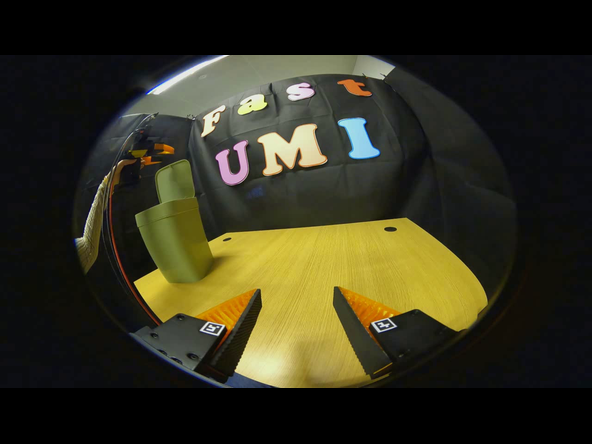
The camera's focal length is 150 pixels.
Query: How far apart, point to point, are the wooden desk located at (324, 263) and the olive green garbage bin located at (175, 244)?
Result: 43.1 cm
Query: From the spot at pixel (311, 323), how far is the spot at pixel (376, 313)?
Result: 15.7 cm
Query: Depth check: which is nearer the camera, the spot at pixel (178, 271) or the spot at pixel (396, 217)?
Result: The spot at pixel (178, 271)
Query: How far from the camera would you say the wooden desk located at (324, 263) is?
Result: 39.5 cm
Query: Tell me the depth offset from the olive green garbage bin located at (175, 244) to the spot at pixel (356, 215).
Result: 33.1 cm
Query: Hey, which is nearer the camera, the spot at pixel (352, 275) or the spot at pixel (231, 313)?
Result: The spot at pixel (231, 313)
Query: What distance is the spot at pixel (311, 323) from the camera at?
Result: 20.9 cm
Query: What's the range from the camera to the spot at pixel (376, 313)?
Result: 8.8 cm
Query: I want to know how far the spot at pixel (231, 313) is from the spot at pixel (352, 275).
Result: 28.5 cm
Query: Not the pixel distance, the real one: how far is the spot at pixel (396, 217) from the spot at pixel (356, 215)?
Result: 21.0 cm
